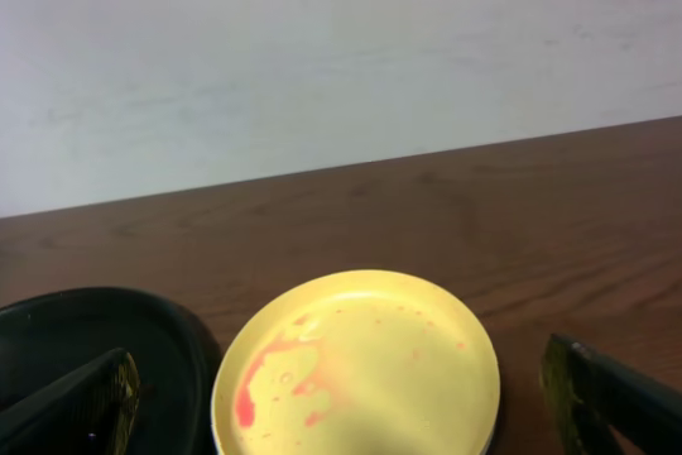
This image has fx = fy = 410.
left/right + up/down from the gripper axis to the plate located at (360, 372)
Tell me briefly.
Shift 0.9 in to the right and 5.6 in down.

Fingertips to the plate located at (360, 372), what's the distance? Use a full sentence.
The separation between the fingertips and the plate located at (360, 372) measures 8.1 in.

